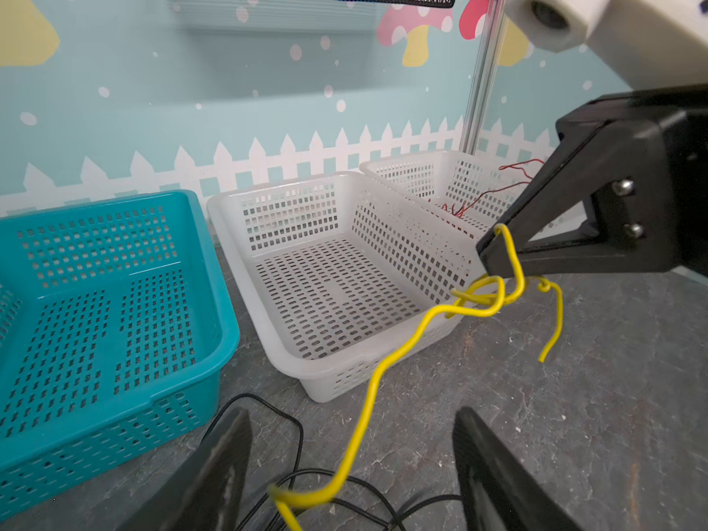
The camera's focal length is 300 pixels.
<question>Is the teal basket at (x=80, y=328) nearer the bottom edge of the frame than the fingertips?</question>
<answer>no</answer>
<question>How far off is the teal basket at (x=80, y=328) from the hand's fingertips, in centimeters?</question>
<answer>43.2</answer>
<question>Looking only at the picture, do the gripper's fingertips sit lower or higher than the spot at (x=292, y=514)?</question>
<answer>higher</answer>
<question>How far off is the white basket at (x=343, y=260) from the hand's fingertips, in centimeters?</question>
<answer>40.2</answer>
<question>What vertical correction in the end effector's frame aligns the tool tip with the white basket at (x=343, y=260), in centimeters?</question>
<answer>14.0 down</answer>
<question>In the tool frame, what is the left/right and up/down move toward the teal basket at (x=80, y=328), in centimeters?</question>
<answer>33.1 left, 15.2 down</answer>
